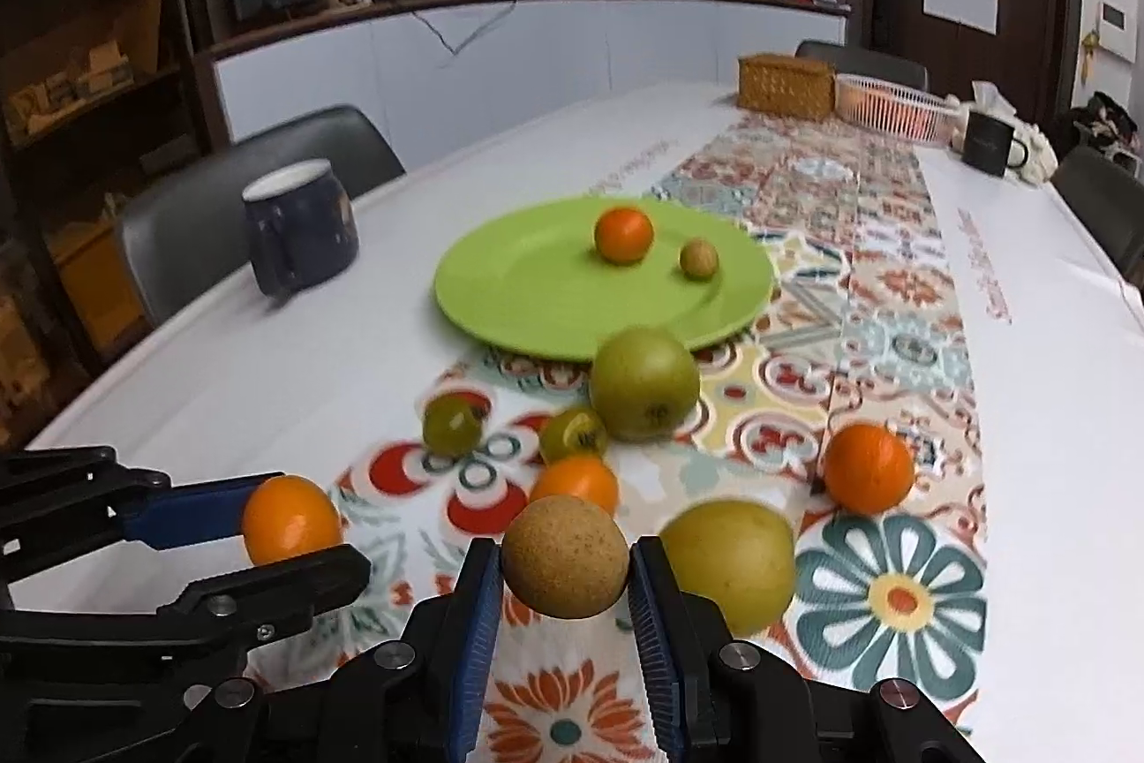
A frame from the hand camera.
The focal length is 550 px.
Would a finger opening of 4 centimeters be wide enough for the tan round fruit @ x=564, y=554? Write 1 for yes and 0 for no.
1
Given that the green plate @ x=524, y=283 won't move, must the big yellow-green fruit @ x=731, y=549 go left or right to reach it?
left
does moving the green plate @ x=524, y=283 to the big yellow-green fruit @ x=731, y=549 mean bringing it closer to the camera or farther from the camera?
closer
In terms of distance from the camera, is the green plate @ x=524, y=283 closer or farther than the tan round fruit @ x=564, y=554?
farther
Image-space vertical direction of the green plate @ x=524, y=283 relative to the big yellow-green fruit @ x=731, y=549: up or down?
up
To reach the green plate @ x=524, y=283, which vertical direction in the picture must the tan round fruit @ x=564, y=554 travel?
up
